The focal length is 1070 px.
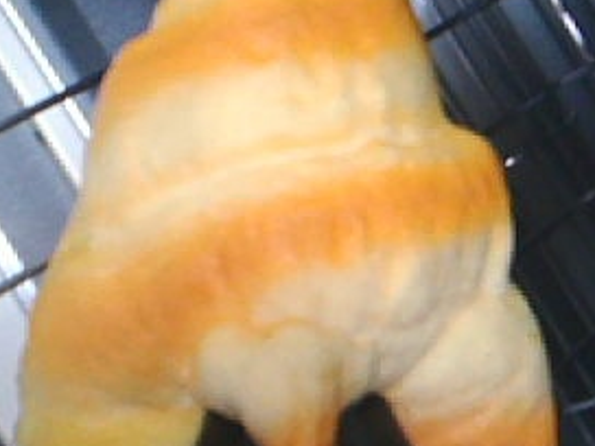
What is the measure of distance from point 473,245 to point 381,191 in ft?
0.05

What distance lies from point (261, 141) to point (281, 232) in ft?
0.04

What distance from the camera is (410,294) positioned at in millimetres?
121

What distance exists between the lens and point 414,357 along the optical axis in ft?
0.41

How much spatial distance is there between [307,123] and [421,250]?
0.065 ft

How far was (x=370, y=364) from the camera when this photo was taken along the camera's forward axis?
11.9 centimetres

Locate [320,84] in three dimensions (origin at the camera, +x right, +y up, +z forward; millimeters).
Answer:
(3, 16, 126)

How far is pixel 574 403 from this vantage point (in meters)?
0.28

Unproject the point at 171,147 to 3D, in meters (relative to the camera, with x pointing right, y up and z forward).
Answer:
(-0.014, 0.009, 0.123)

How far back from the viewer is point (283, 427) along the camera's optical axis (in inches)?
4.41

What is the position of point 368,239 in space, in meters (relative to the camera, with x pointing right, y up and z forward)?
(0.008, -0.002, 0.119)

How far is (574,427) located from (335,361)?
17.6 centimetres

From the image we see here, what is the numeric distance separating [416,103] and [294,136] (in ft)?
0.07

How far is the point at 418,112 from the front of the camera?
0.14 meters

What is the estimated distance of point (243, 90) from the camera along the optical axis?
0.12 metres

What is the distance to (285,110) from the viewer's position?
124 millimetres

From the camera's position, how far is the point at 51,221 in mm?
212
